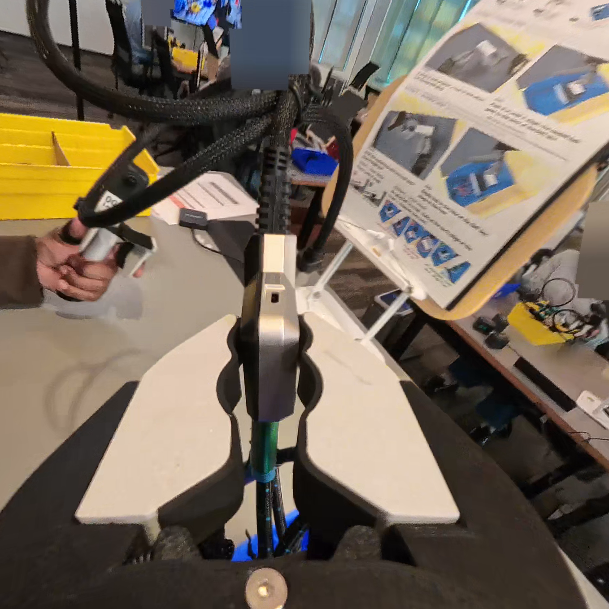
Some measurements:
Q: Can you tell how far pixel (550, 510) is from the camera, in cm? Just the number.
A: 191.1
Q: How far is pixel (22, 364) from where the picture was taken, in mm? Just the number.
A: 405
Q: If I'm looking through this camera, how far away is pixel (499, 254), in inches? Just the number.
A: 18.2
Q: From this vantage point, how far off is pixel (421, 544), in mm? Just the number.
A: 57
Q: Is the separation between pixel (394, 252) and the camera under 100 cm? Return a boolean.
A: true
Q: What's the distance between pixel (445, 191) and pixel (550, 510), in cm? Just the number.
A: 216.1
